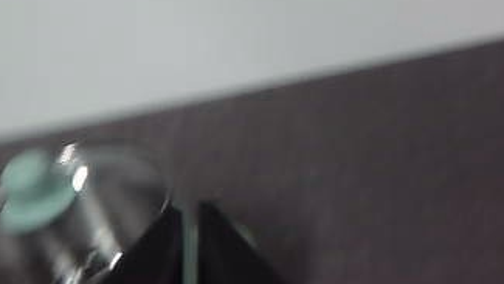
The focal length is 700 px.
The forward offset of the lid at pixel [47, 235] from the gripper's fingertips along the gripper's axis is 229 millimetres.
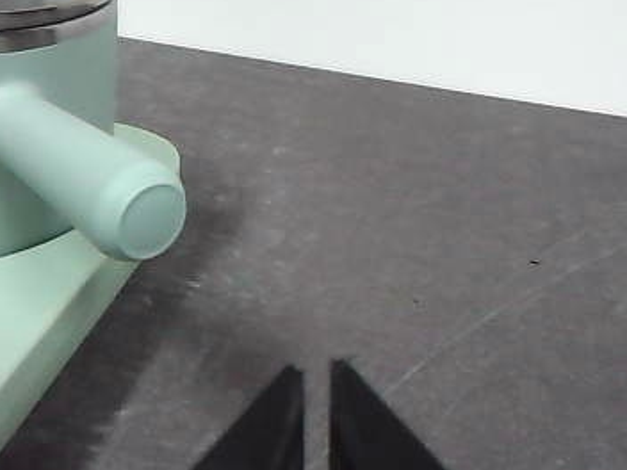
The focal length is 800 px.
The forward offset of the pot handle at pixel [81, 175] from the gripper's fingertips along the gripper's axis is 123 millimetres.
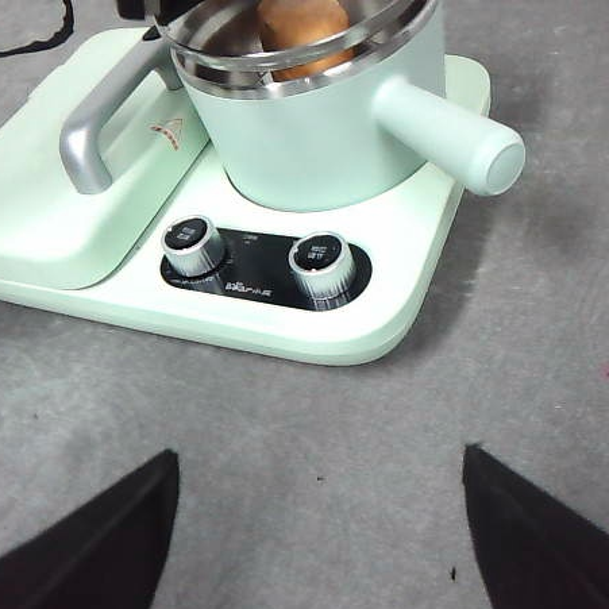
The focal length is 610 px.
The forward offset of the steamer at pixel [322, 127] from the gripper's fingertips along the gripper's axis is 235 millimetres.
